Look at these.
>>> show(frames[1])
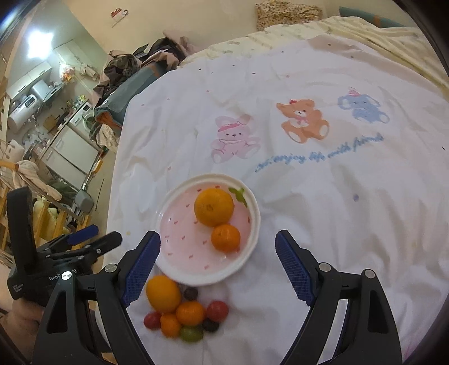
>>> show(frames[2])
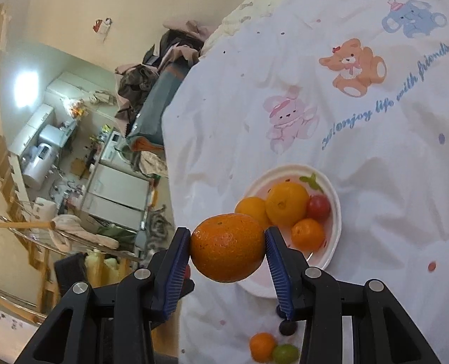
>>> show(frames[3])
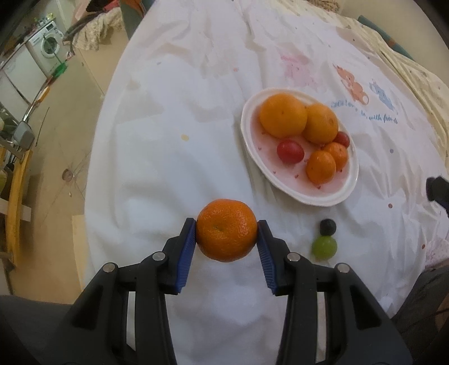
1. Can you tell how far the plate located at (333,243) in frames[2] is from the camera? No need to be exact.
9 inches or so.
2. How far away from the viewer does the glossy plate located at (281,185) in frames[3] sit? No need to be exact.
7 inches.
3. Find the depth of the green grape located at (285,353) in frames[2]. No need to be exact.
8 inches.
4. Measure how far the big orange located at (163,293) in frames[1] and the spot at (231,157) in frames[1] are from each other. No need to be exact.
approx 11 inches
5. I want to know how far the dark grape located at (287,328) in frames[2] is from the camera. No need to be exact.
The camera is 9 inches from the dark grape located at (287,328) in frames[2].
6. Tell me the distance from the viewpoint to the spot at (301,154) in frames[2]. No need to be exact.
Close to 13 inches.
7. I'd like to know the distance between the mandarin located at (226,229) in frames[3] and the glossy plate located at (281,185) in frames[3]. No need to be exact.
~4 inches
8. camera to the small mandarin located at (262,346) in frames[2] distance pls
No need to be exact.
Approximately 8 inches.
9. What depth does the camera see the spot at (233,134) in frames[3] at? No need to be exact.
Roughly 8 inches.
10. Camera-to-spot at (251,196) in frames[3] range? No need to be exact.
It's 7 inches away.
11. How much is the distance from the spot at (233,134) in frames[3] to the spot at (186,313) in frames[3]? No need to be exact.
My estimate is 8 inches.
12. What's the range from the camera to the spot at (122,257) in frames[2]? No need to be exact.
Its depth is about 55 inches.
